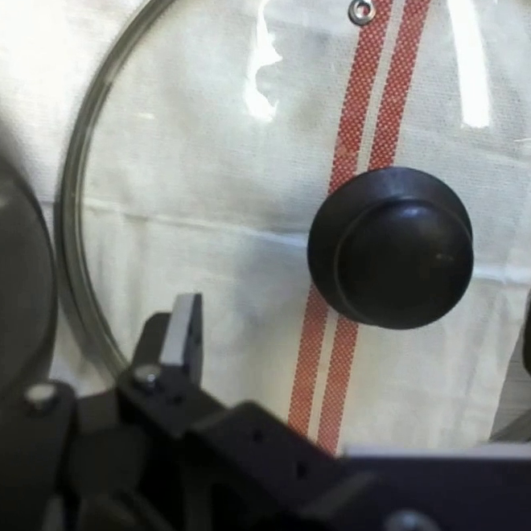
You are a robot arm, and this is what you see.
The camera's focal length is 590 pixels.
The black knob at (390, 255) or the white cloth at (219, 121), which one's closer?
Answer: Should be the black knob.
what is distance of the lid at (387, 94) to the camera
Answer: That's 23.1 cm.
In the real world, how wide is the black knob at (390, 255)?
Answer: That'd be about 5.4 cm.
